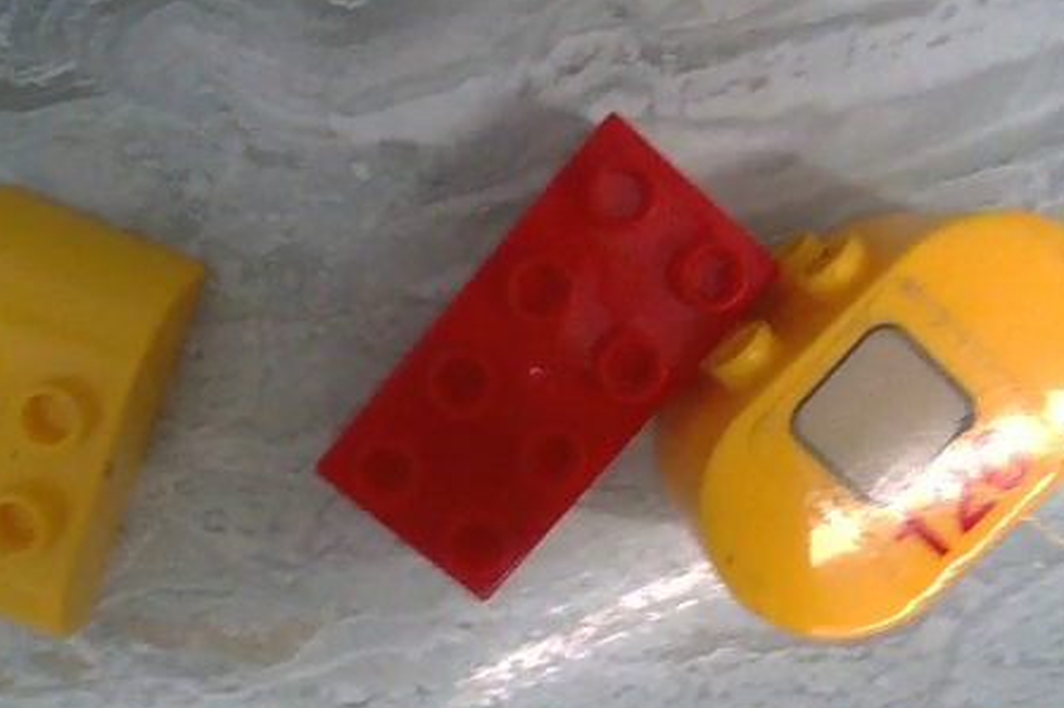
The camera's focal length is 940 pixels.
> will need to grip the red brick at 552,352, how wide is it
It's about 0.031 m across.
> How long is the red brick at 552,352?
About 0.063 m, I think.
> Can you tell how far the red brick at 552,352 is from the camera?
0.126 m or so.
